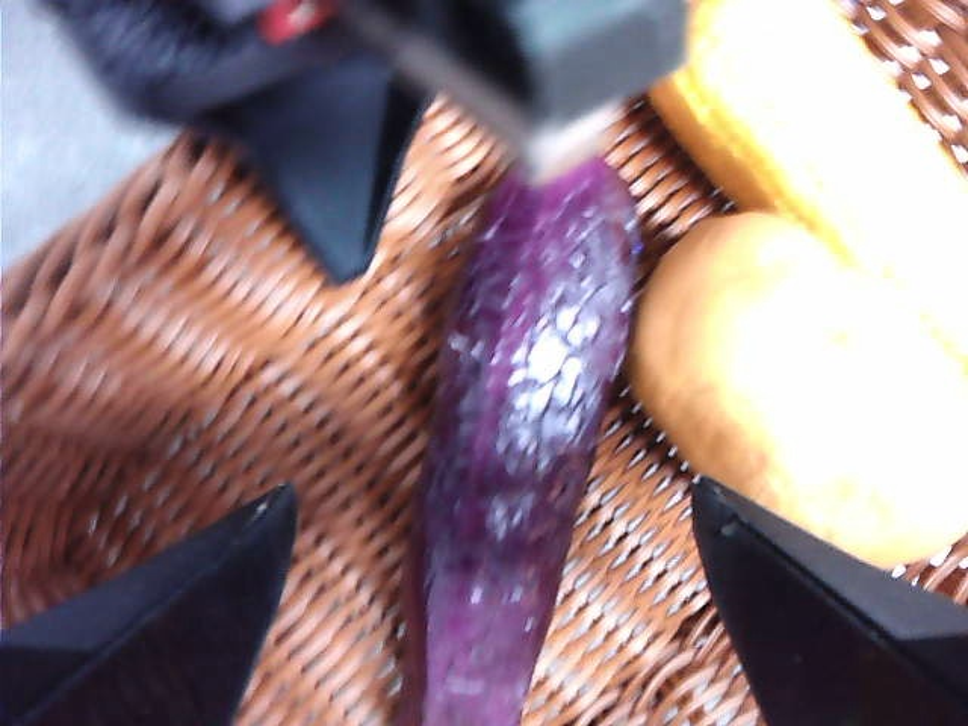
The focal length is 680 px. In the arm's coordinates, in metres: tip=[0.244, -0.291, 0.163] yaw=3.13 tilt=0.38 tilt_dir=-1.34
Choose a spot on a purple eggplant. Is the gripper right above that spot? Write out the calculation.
Purple eggplant: at (533, 351)
Going straight down, the gripper lands at: (494, 502)
Error right in the picture ≈ 0.008 m
Error up in the picture ≈ 0.029 m
Picture right, in the arm's axes = (cos(yaw), sin(yaw)) = (cos(3.13), sin(3.13)) = (-1.000, 0.012)
Picture up, in the arm's axes = (-sin(yaw), cos(yaw)) = (-0.012, -1.000)
Move = error right * picture right + error up * picture up = 0.008 * (-1.000, 0.012) + 0.029 * (-0.012, -1.000) = (-0.008, -0.029) m
Target = tip + move = (0.244, -0.291) + (-0.008, -0.029) = (0.236, -0.320) m
Distance to move = sqrt((-0.008)^2 + (-0.029)^2) = 0.030 m
Lined up (within 0.02 m)? 0.030 >= 0.02, so no
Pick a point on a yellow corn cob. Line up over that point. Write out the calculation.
Yellow corn cob: at (794, 120)
Going straight down, the gripper lands at: (494, 502)
Error right in the picture ≈ 0.063 m
Error up in the picture ≈ 0.079 m
Picture right, in the arm's axes = (cos(yaw), sin(yaw)) = (cos(3.13), sin(3.13)) = (-1.000, 0.012)
Picture up, in the arm's axes = (-sin(yaw), cos(yaw)) = (-0.012, -1.000)
Move = error right * picture right + error up * picture up = 0.063 * (-1.000, 0.012) + 0.079 * (-0.012, -1.000) = (-0.064, -0.078) m
Target = tip + move = (0.244, -0.291) + (-0.064, -0.078) = (0.180, -0.369) m
Distance to move = sqrt((-0.064)^2 + (-0.078)^2) = 0.101 m
Lined up before moving (within 0.02 m)? 0.101 >= 0.02, so no
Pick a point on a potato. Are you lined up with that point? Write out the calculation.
Potato: at (797, 384)
Going straight down, the gripper lands at: (494, 502)
Error right in the picture ≈ 0.057 m
Error up in the picture ≈ 0.023 m
Picture right, in the arm's axes = (cos(yaw), sin(yaw)) = (cos(3.13), sin(3.13)) = (-1.000, 0.012)
Picture up, in the arm's axes = (-sin(yaw), cos(yaw)) = (-0.012, -1.000)
Move = error right * picture right + error up * picture up = 0.057 * (-1.000, 0.012) + 0.023 * (-0.012, -1.000) = (-0.057, -0.022) m
Target = tip + move = (0.244, -0.291) + (-0.057, -0.022) = (0.187, -0.313) m
Distance to move = sqrt((-0.057)^2 + (-0.022)^2) = 0.061 m
Lined up (within 0.02 m)? 0.061 >= 0.02, so no
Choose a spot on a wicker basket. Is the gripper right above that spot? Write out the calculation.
Wicker basket: at (189, 371)
Going straight down, the gripper lands at: (494, 502)
Error right in the picture ≈ -0.072 m
Error up in the picture ≈ 0.025 m
Picture right, in the arm's axes = (cos(yaw), sin(yaw)) = (cos(3.13), sin(3.13)) = (-1.000, 0.012)
Picture up, in the arm's axes = (-sin(yaw), cos(yaw)) = (-0.012, -1.000)
Move = error right * picture right + error up * picture up = -0.072 * (-1.000, 0.012) + 0.025 * (-0.012, -1.000) = (0.072, -0.026) m
Target = tip + move = (0.244, -0.291) + (0.072, -0.026) = (0.316, -0.317) m
Distance to move = sqrt(0.072^2 + (-0.026)^2) = 0.077 m
Lined up (within 0.02 m)? 0.077 >= 0.02, so no
